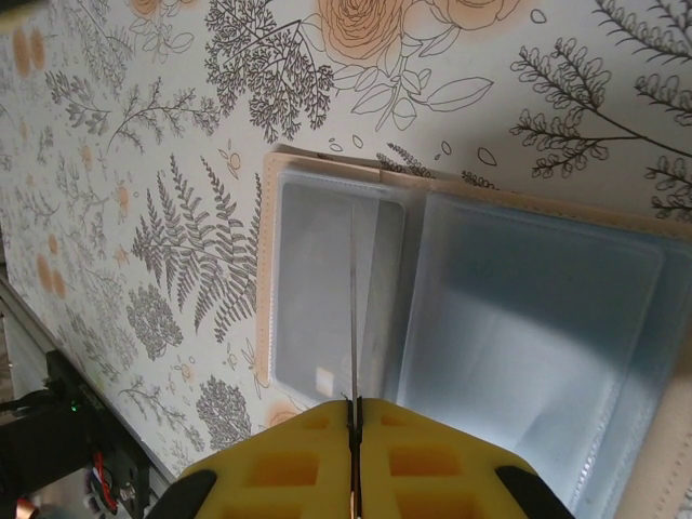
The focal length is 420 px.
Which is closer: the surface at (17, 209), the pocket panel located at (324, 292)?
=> The pocket panel located at (324, 292).
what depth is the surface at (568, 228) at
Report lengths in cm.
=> 10.9 cm.
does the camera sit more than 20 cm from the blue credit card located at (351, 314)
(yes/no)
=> No.
